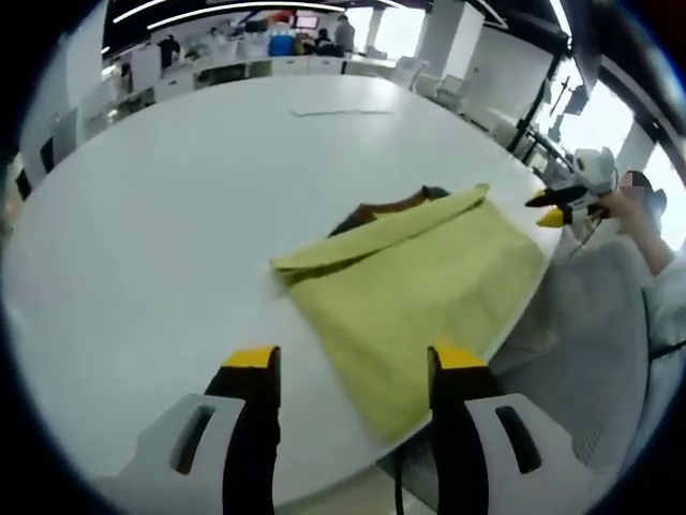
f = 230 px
I'm trying to figure out how much farther back the spot at (409,84) is than the spot at (295,94). Any idea in centimeters?
Answer: 139.5
So how far is the spot at (342,251) from the spot at (408,318) in centimeters?
Answer: 8.8
For the spot at (409,425) and the spot at (235,105), whose distance to the camera is larger?
Answer: spot at (235,105)
Estimate the real-world distance between the spot at (235,105) and the spot at (409,84). Give it in centimeters.
Answer: 230.6
